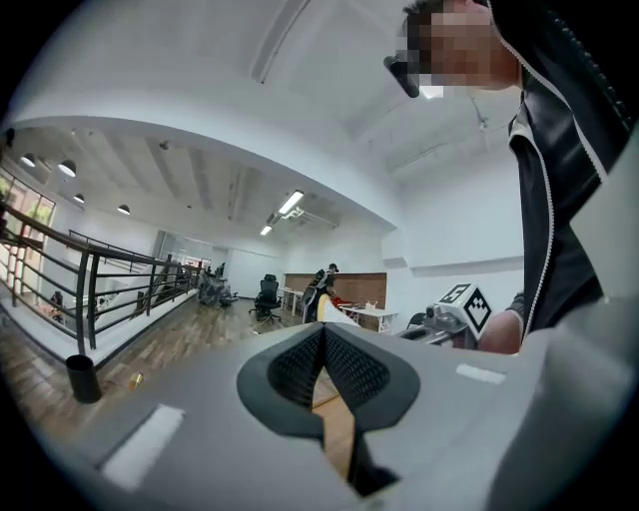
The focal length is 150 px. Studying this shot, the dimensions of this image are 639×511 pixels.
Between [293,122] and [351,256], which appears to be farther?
[351,256]

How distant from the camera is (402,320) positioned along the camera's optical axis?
2.061 metres

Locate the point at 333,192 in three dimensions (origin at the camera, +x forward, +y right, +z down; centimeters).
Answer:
(165.6, 15.1, -65.8)

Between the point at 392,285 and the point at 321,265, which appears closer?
the point at 392,285

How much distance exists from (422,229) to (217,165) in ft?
15.045

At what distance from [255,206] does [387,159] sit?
4.171 m

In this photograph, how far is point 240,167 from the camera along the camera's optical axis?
115.06 inches

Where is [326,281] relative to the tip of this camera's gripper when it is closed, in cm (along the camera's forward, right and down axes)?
(292.7, 12.0, 61.5)

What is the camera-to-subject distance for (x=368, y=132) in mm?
1815

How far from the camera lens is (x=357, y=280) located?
10.803 ft

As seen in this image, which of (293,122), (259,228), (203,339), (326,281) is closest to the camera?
(293,122)

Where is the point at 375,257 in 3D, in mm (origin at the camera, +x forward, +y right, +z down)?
(2913, 1107, 172)

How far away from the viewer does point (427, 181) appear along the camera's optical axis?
2.122 m

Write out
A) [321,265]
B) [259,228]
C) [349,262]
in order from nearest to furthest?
1. [349,262]
2. [321,265]
3. [259,228]

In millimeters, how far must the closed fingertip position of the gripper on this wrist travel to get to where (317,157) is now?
1831

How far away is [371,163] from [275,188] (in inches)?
99.86

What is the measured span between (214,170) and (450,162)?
5.094 m

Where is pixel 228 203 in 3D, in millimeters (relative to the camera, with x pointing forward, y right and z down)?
(4744, -3297, -1653)

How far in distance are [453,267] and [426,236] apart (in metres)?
0.622

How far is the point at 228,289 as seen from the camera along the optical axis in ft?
13.598

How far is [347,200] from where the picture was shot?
1773 mm

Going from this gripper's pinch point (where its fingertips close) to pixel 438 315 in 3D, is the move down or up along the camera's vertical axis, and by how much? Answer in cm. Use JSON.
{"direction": "down", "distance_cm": 5.7}

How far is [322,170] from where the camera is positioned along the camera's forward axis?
157.9cm

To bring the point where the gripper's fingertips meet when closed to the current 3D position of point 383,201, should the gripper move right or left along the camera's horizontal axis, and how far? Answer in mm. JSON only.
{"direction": "right", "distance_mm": 972}

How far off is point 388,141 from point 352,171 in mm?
914

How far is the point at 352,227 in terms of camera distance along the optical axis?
3.646 m

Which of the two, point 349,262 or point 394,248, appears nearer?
point 394,248
